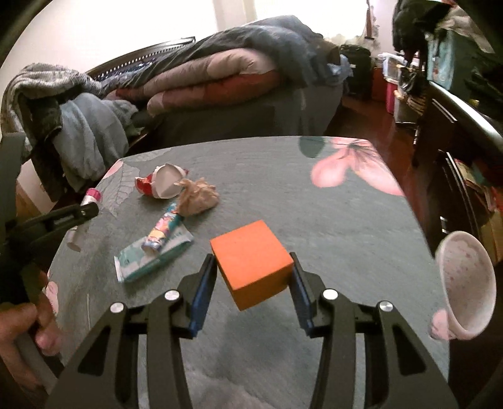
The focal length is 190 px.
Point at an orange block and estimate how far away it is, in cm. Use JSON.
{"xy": [255, 266], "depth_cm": 9.2}
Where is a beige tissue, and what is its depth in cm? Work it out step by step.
Position in the image: (200, 196)
Edges: (195, 181), (199, 212)
Span in pixels = sqrt((199 - 195)^2 + (212 - 181)^2) = 31 px
Physical span ≈ 3.6 cm
Distance from the camera = focal length * physical span / span in pixels = 190 * 3.6 / 31 = 22.1 cm
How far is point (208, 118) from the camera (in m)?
0.552
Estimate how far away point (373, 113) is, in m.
1.627
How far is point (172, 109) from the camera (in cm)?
58.9
